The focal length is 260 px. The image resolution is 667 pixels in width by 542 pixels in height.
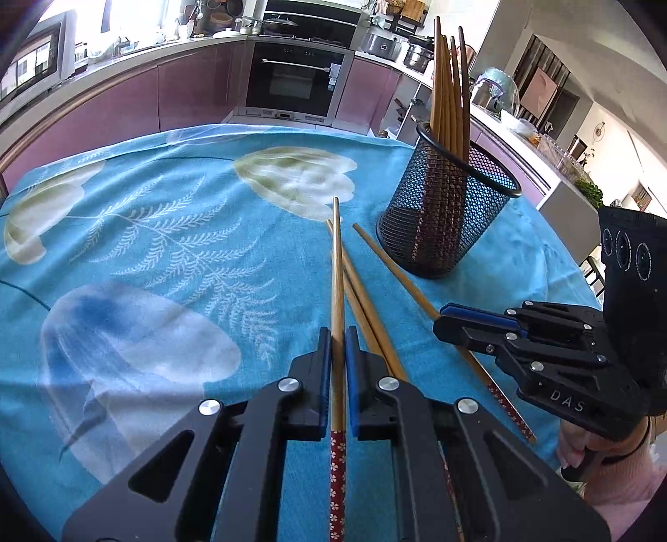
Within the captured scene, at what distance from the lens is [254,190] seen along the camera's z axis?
0.688 ft

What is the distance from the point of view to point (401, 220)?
0.188 metres

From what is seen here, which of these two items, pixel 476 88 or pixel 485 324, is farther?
pixel 476 88

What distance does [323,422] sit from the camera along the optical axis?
0.069 metres

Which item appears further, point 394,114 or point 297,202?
point 394,114

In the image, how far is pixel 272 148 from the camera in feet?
0.850

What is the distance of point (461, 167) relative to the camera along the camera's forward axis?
129mm

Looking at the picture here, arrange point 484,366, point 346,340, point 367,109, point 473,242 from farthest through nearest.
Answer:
point 367,109 → point 473,242 → point 484,366 → point 346,340

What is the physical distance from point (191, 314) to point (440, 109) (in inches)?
8.87

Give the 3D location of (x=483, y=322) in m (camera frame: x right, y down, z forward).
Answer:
(0.089, 0.032, 0.134)

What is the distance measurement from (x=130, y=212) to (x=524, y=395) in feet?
0.956

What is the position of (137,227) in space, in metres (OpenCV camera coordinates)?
(-0.155, -0.032, 0.154)

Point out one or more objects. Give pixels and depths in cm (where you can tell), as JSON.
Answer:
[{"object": "black mesh holder", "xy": [446, 221]}, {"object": "tablecloth", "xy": [146, 234], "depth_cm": 15.3}]

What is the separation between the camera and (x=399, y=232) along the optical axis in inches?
7.59

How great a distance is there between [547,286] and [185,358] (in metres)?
0.377

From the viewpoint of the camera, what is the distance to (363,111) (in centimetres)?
205.3

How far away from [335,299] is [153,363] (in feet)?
0.363

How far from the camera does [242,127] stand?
0.850 feet
